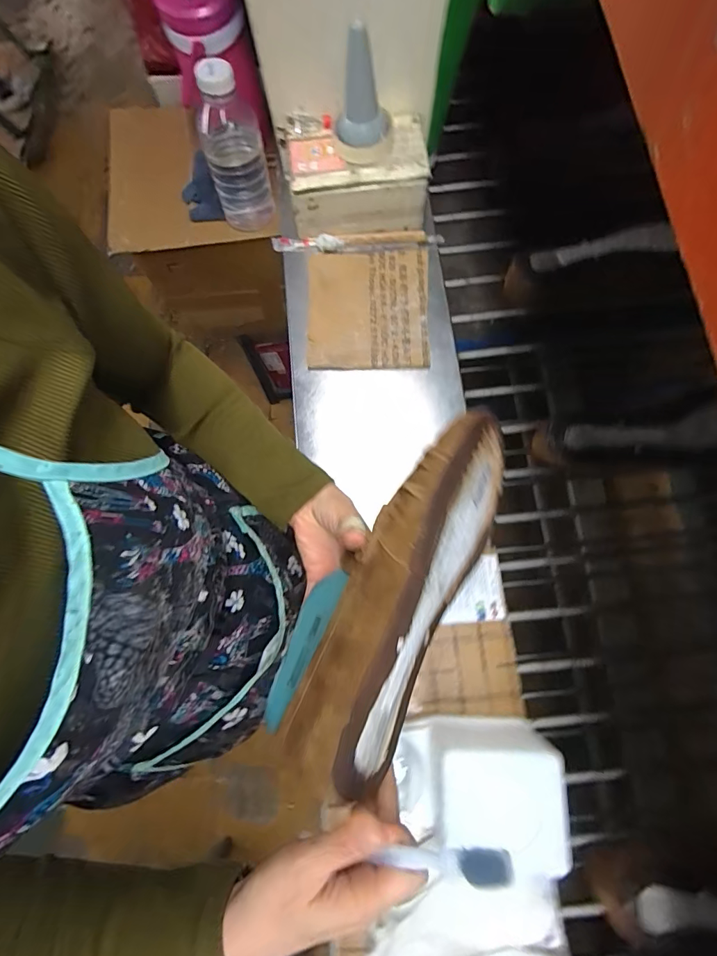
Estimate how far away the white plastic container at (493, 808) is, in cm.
43.4
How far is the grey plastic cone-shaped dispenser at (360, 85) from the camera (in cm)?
54.7
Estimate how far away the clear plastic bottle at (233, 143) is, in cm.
68.8
